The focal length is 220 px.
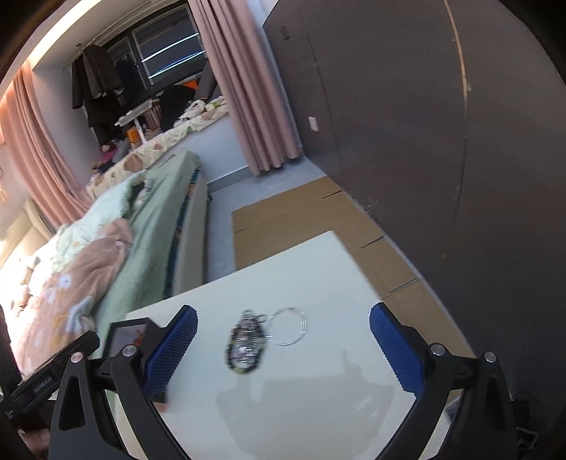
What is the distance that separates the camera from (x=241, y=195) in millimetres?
1576

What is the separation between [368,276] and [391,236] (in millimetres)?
215

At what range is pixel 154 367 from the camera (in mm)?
60

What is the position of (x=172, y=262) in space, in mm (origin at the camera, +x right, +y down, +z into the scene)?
(-397, 72, 709)

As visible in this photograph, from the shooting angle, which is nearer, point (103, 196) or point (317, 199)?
point (103, 196)

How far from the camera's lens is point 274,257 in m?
0.35

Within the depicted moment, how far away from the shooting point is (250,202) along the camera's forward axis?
1453 millimetres

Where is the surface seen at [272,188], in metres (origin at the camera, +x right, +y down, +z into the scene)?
(-0.066, -0.383, 1.499)

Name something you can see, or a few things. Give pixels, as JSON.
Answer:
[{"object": "thin silver hoop", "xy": [288, 326]}]

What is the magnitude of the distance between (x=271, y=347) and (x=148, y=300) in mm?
399

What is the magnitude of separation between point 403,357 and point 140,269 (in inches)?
23.94

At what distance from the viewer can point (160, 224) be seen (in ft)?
2.28

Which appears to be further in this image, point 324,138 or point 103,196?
point 324,138

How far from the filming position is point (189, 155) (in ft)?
4.50

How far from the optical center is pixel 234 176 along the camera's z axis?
68.36 inches

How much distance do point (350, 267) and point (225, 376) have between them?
221 mm

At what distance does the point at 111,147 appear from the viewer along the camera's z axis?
1.80 m

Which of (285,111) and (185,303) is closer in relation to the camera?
(185,303)
